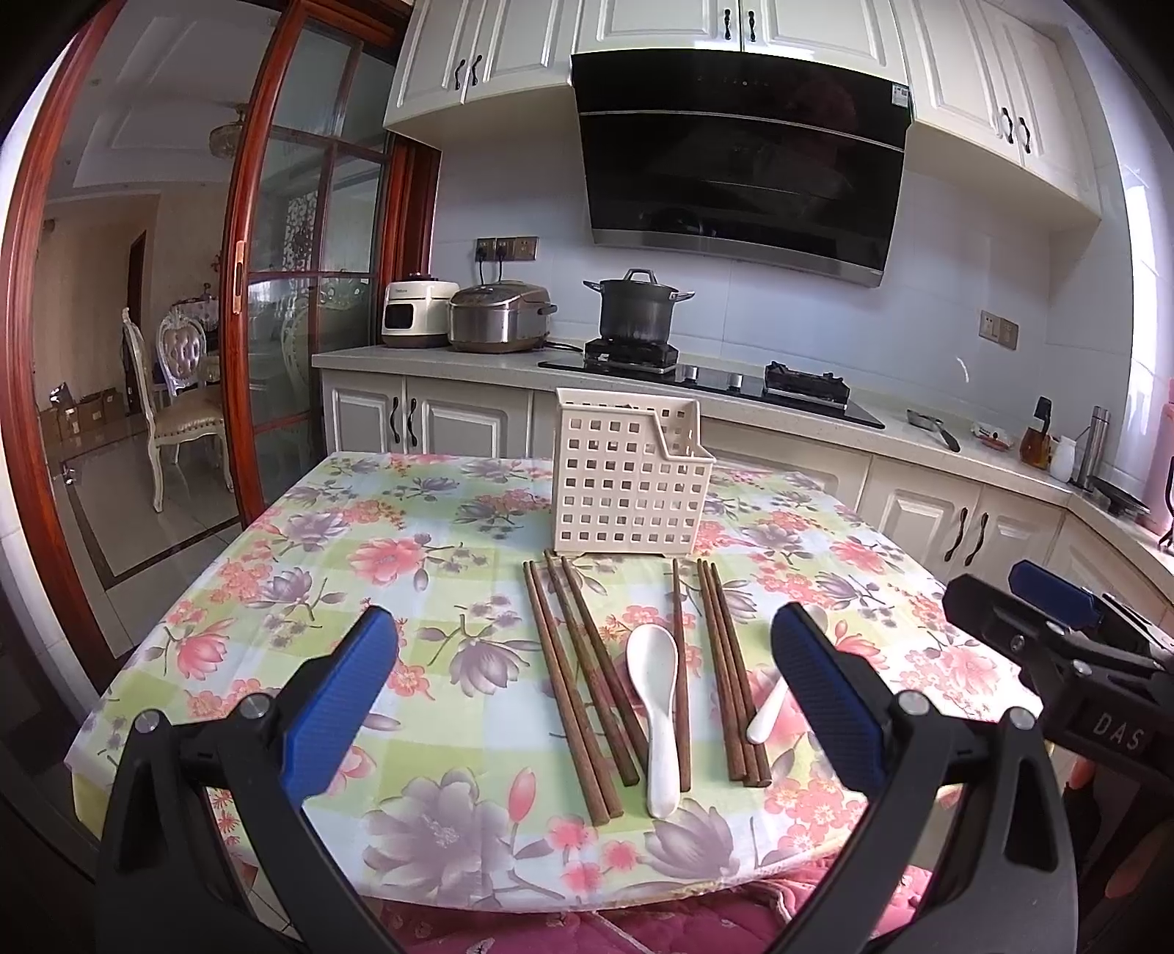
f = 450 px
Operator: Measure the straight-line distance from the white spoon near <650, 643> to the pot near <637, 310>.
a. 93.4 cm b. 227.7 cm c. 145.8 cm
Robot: a
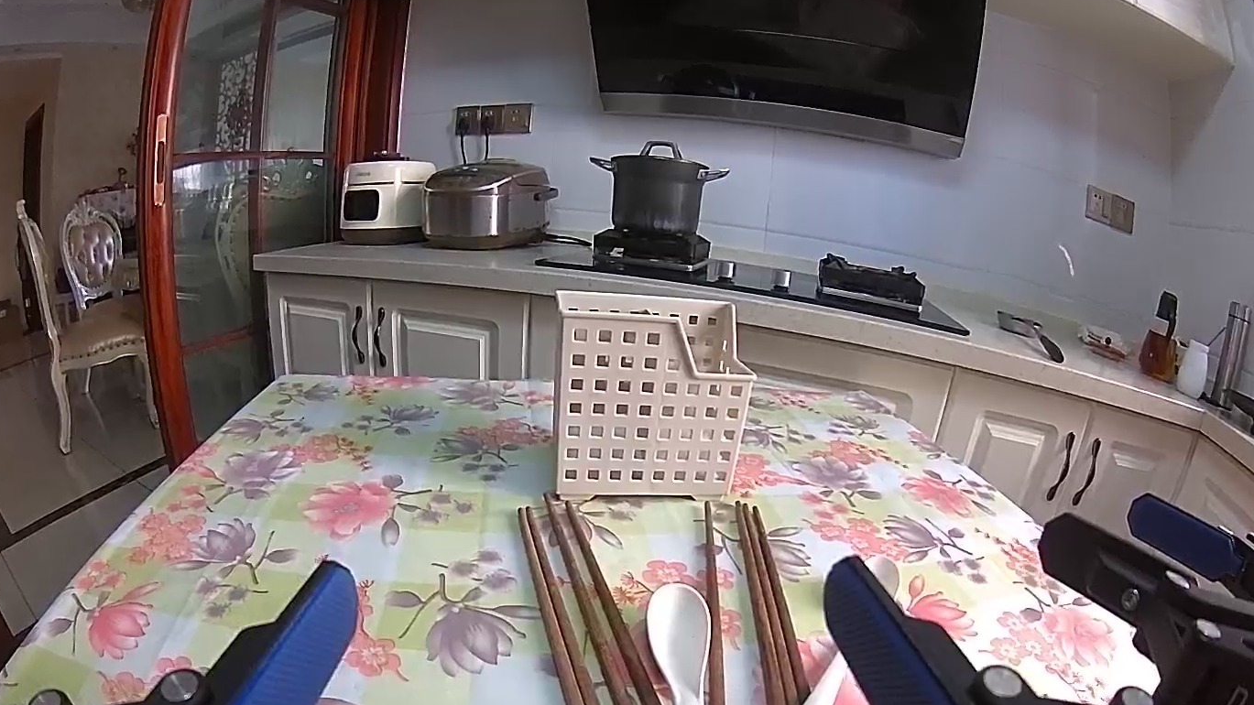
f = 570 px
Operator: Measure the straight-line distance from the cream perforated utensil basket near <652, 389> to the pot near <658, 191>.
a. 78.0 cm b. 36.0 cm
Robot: a
